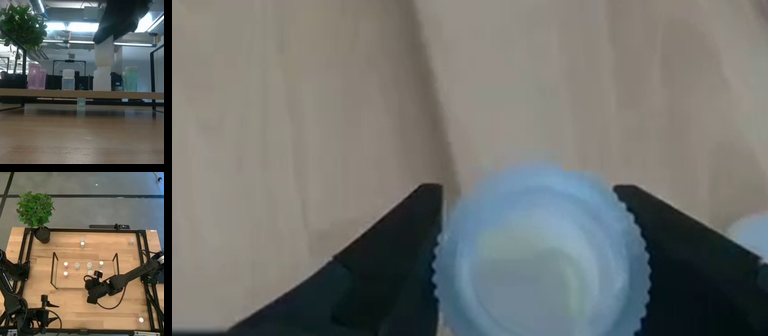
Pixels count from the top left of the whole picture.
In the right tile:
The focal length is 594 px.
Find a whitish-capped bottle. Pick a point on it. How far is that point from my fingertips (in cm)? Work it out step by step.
Where the fingertips would meet: pixel (529, 219), depth ≈ 10.9 cm
Whitish-capped bottle: pixel (534, 273), depth ≈ 8.1 cm
Ahead = object depth - fingertip depth = 8.1 - 10.9 = -2.8 cm
Right of the fingertips ≈ -0.2 cm
Down from the fingertips ≈ 0.3 cm
Total distance = √(ahead² + right² + down²) = √((-2.8)² + (-0.2)² + 0.3²) = 2.8 cm
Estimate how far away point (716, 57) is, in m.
0.215
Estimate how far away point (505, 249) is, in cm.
8.2
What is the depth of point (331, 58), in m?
0.248
